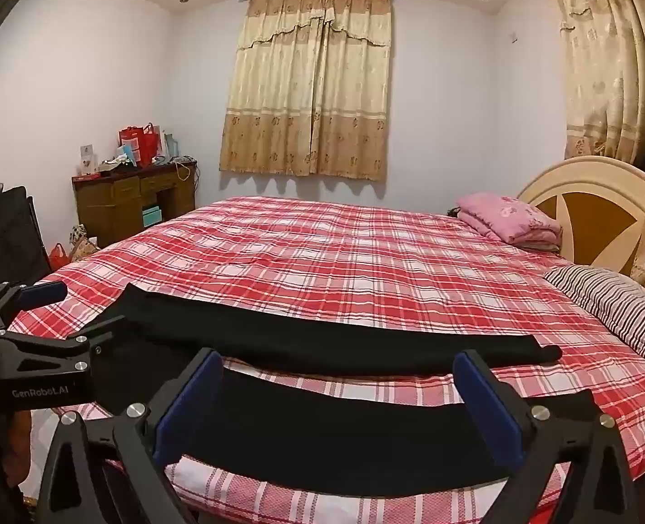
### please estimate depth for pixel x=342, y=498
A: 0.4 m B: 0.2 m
B

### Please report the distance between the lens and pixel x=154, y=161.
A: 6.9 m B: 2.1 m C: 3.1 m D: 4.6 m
B

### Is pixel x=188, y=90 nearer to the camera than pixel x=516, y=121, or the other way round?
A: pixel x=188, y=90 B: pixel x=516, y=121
B

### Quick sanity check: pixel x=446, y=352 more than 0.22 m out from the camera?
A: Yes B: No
A

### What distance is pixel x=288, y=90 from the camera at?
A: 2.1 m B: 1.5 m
A

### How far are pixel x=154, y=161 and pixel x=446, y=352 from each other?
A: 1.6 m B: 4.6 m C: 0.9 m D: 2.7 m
D

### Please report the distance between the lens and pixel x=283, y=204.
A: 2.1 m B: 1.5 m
B

